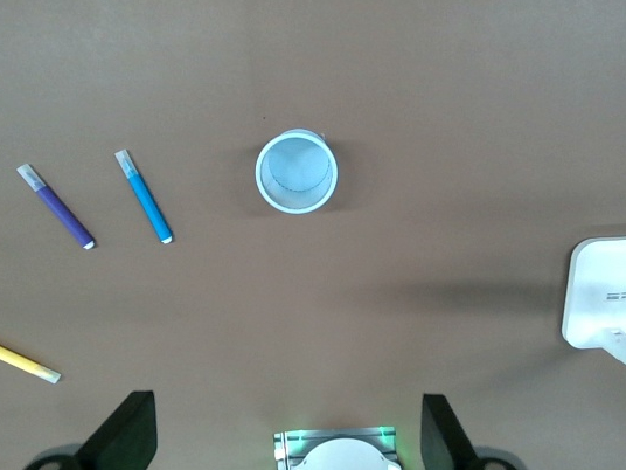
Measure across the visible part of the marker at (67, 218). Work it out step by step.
Physical size ≈ 13.4 cm
Edge pixels: (22, 166), (92, 247)
Size in the image = √((92 - 22)² + (247 - 166)²) = 107 px
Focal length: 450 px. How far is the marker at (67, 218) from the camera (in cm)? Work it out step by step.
Distance = focal length · physical size / size in the image = 450 · 13.4 / 107 = 56.4 cm
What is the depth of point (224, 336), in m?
0.67
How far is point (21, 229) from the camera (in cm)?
61.6
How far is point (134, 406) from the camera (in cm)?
13.5
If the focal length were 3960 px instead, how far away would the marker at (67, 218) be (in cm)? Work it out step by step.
Distance = focal length · physical size / size in the image = 3960 · 13.4 / 107 = 495.9 cm
